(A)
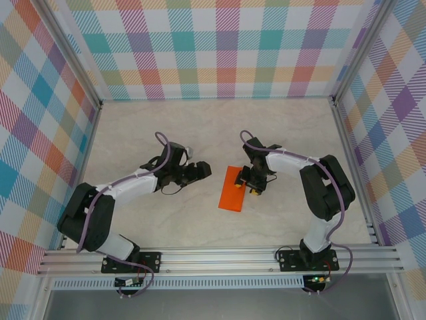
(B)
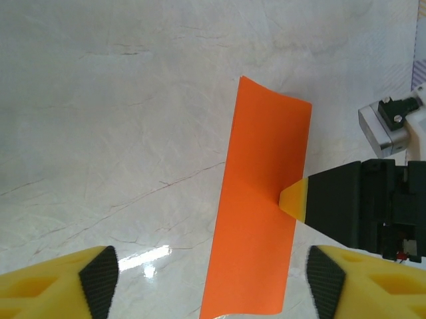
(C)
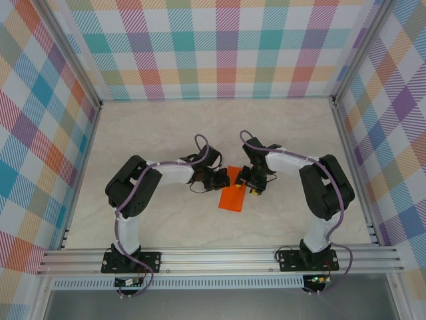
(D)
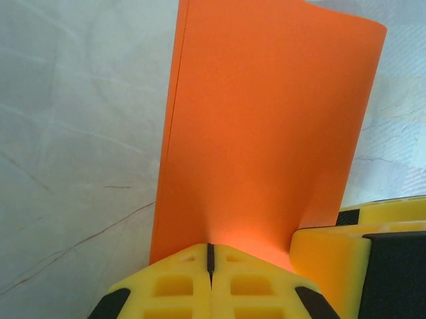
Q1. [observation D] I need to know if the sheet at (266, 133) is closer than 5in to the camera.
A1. yes

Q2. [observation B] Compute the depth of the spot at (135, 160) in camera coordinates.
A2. 5.9in

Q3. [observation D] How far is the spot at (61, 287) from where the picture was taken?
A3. 2.5in

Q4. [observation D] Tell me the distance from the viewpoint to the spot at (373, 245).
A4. 3.0in

